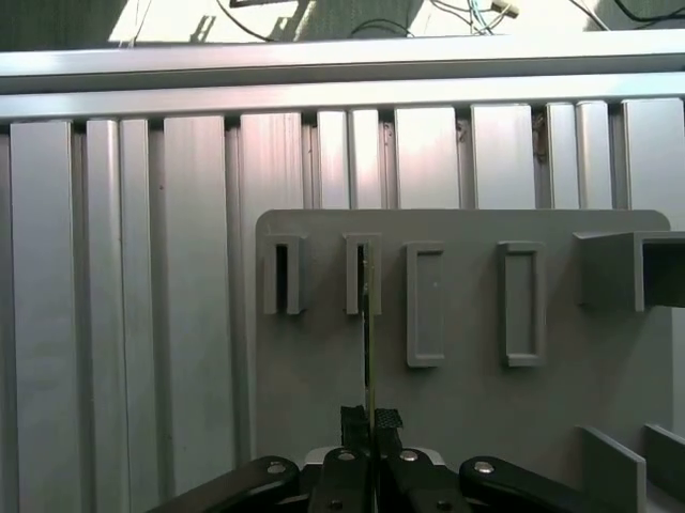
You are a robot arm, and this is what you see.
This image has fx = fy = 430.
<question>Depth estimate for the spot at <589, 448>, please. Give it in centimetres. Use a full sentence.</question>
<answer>The distance from the camera to the spot at <589, 448> is 19.8 centimetres.</answer>
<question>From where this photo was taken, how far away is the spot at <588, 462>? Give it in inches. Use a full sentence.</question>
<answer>The spot at <588, 462> has a depth from the camera of 7.8 inches.</answer>
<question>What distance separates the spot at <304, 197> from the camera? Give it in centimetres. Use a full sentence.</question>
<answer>The range from the camera to the spot at <304, 197> is 21.8 centimetres.</answer>
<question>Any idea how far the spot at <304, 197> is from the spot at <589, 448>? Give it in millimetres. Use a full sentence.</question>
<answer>The distance of the spot at <304, 197> from the spot at <589, 448> is about 184 millimetres.</answer>
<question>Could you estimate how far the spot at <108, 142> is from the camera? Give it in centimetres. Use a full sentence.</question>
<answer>The spot at <108, 142> appears at a camera distance of 21.7 centimetres.</answer>
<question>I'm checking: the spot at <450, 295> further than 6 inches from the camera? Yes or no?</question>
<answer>Yes.</answer>
